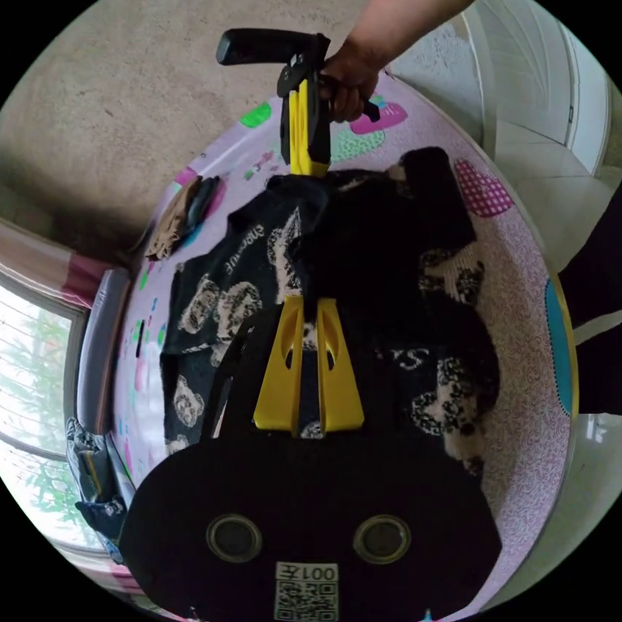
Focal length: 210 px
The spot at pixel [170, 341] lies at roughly 0.319 metres from the camera.
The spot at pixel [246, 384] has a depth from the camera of 0.074 metres.
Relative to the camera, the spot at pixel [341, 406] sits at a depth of 0.068 metres.
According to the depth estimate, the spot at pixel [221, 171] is 0.570 metres from the camera.
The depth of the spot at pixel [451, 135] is 0.152 metres.
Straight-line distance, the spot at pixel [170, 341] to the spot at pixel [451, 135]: 0.520 metres.
